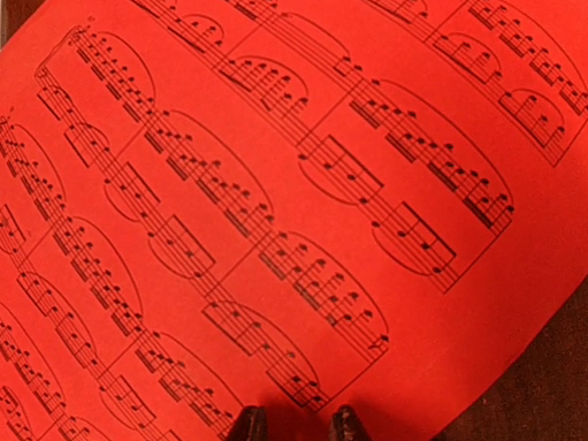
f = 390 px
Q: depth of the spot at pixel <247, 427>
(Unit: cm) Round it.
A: About 8 cm
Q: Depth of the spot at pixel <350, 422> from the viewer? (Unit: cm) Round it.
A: About 8 cm
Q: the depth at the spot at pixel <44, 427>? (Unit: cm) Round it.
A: About 10 cm
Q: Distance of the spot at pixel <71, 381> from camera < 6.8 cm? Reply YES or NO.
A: NO
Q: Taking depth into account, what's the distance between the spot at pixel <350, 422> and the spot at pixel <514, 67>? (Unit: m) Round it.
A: About 0.10 m
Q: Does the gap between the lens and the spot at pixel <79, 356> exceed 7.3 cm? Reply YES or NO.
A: YES
